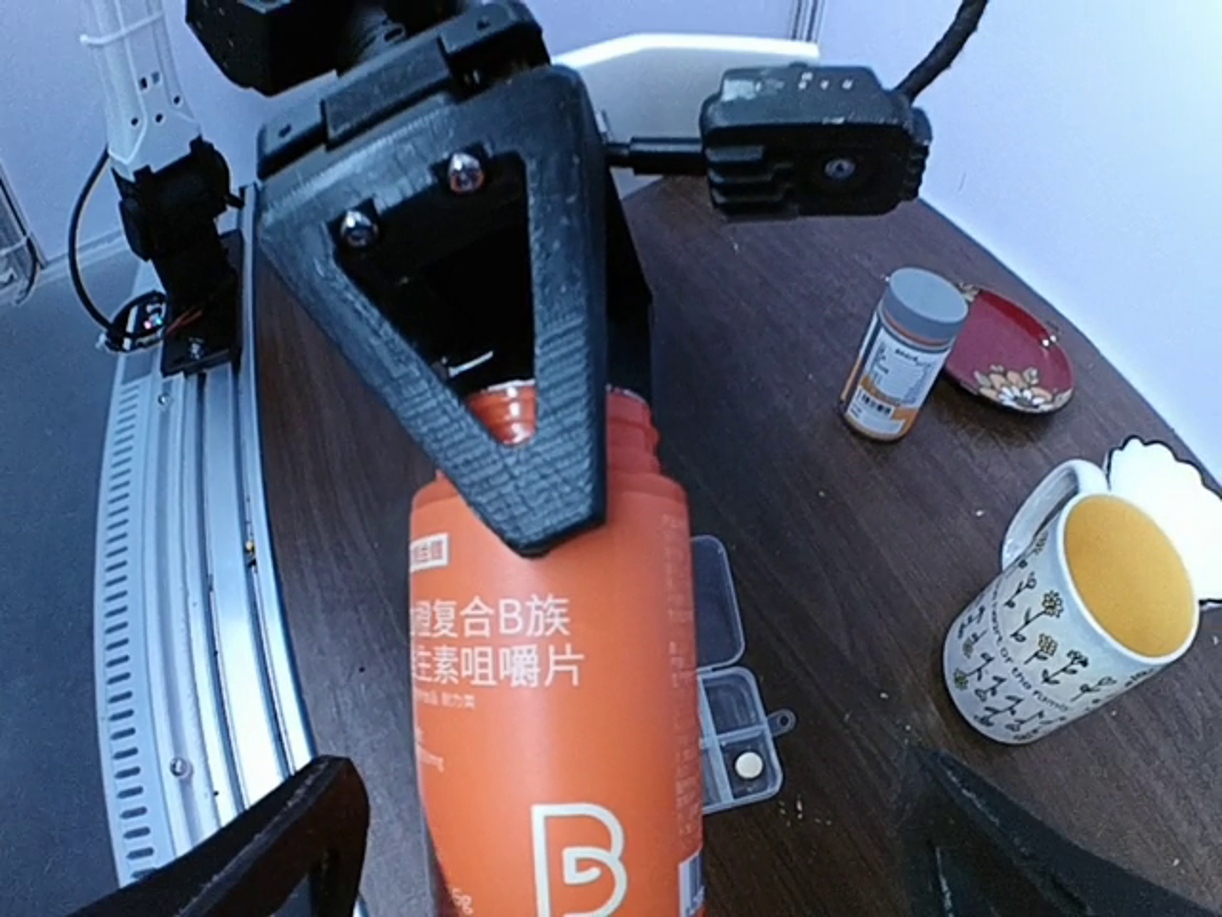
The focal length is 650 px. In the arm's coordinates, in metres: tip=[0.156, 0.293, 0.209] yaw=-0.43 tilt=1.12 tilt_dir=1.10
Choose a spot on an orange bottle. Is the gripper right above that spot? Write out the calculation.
Orange bottle: pixel (554, 663)
Where the gripper would land: (630, 801)
Gap right in the picture ≈ -0.013 m
Gap up in the picture ≈ 0.018 m
Picture right, in the arm's axes = (cos(yaw), sin(yaw)) = (cos(-0.43), sin(-0.43)) = (0.909, -0.417)
Picture up, in the arm's axes = (-sin(yaw), cos(yaw)) = (0.417, 0.909)
Move = gap right × picture right + gap up × picture up = -0.013 × (0.909, -0.417) + 0.018 × (0.417, 0.909) = (-0.004, 0.022) m
Goal = tip + move = (0.156, 0.293) + (-0.004, 0.022) = (0.152, 0.315) m
Length of the move = √((-0.004)² + 0.022²) = 0.022 m
Lined up (within 0.02 m)? 0.022 ≥ 0.02, so no
